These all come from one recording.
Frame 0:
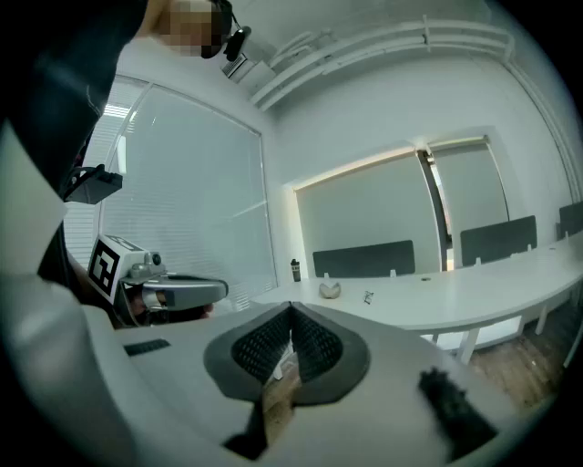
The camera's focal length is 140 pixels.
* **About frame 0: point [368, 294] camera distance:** 68.7 cm
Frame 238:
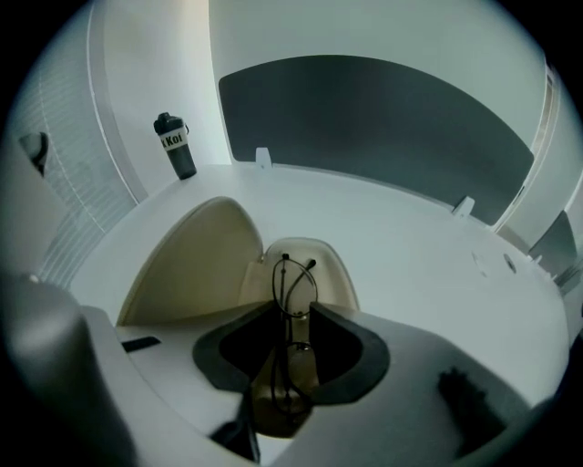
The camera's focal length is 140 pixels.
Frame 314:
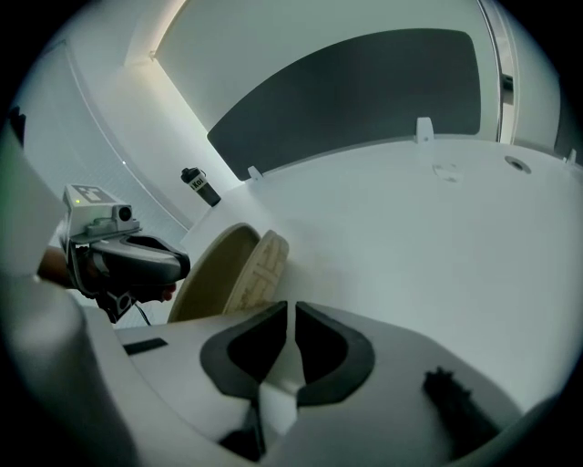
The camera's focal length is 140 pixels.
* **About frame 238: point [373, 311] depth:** 12.4 cm
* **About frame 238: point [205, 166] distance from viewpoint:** 42.3 cm
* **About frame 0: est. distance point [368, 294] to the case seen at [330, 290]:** 22.2 cm
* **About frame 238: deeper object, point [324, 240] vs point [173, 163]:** Point [173, 163]
